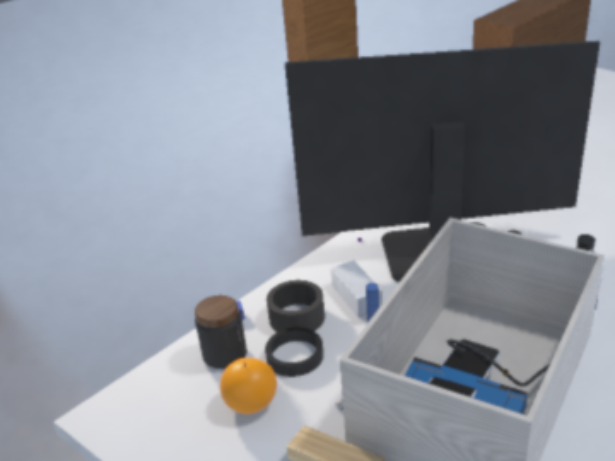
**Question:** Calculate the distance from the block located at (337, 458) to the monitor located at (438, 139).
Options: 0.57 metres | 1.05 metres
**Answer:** 0.57 metres

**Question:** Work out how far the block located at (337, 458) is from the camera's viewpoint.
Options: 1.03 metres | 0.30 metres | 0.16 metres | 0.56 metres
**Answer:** 1.03 metres

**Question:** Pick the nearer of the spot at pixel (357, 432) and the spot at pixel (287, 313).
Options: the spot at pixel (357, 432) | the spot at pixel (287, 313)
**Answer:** the spot at pixel (357, 432)

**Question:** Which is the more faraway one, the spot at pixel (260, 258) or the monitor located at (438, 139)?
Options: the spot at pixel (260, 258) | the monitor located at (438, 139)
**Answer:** the spot at pixel (260, 258)

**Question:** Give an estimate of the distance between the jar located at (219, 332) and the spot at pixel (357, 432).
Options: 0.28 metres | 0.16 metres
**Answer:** 0.28 metres

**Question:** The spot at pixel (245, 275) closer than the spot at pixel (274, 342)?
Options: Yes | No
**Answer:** No

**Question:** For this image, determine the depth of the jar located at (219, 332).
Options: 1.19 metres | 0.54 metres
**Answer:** 1.19 metres

